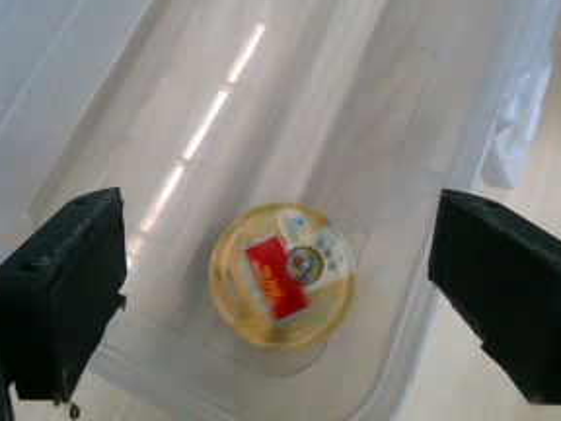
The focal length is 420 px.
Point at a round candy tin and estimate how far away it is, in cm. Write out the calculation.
Pixel: (283, 266)
Opposite edges: (209, 275), (353, 275)
Span in the image = 353 - 209 = 144 px
Real span: about 7.0 cm
Depth = focal length * real span / span in the image = 420 * 7.0 / 144 = 20.4 cm
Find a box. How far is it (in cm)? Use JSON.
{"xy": [224, 84], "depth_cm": 26.3}
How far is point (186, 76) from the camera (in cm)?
26.5
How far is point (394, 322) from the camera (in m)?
0.222
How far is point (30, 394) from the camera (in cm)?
6.8
